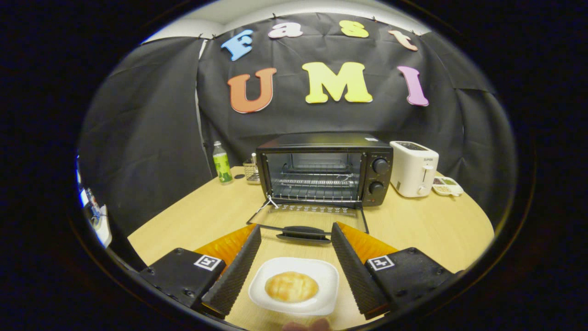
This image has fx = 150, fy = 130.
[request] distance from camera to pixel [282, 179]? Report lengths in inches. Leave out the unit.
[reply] 18.5
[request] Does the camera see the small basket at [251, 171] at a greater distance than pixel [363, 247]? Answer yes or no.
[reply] Yes.
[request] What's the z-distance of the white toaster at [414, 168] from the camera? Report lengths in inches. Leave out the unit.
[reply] 12.7
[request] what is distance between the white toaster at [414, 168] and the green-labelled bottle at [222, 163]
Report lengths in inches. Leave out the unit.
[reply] 25.6
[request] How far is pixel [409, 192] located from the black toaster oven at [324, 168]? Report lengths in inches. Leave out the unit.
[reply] 12.6
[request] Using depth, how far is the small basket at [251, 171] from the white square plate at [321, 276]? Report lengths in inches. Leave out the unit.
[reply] 19.2
